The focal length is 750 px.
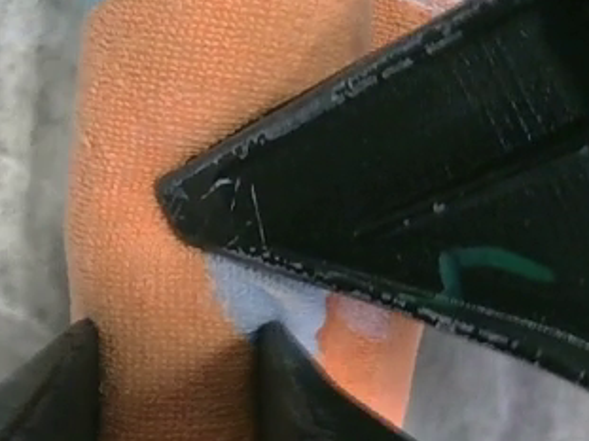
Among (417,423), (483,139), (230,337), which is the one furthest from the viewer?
(417,423)

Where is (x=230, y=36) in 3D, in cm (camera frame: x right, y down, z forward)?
(-1.1, -3.1, 12.8)

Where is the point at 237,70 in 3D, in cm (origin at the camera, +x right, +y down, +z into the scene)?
(-1.0, -2.6, 12.9)

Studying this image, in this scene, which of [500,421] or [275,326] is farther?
[500,421]

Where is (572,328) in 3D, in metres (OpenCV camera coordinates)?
(0.042, 0.016, 0.117)

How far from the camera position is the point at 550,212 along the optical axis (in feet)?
0.368

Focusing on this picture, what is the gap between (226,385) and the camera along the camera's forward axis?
139mm

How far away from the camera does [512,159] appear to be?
0.112m

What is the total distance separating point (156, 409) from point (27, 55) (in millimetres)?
80

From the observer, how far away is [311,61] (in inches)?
5.23

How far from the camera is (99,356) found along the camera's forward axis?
0.444 ft

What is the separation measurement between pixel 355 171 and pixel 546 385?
140 millimetres

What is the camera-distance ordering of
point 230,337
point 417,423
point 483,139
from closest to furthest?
point 483,139 < point 230,337 < point 417,423

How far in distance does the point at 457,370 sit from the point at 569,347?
10.1cm

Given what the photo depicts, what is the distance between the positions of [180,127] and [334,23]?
0.033 metres

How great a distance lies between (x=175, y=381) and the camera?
135 millimetres

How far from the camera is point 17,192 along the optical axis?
0.517 feet

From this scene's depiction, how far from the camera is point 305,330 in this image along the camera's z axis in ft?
0.491

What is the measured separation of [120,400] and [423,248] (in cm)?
6.2

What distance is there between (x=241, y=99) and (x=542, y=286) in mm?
57

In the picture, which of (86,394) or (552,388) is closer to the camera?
(86,394)

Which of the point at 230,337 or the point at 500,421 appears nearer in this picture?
the point at 230,337

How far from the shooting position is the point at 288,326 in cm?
14.5
